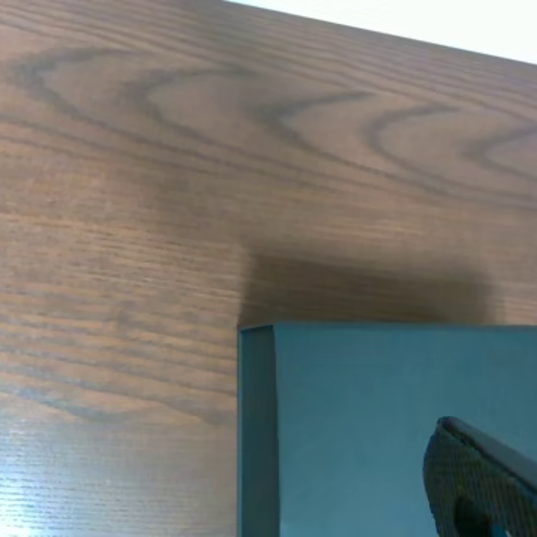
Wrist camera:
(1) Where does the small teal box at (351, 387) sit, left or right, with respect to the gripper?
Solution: Right.
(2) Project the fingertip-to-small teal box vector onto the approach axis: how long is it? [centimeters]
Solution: 15.7 cm.
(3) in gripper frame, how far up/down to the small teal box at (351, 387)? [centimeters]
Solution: Down 11.8 cm.
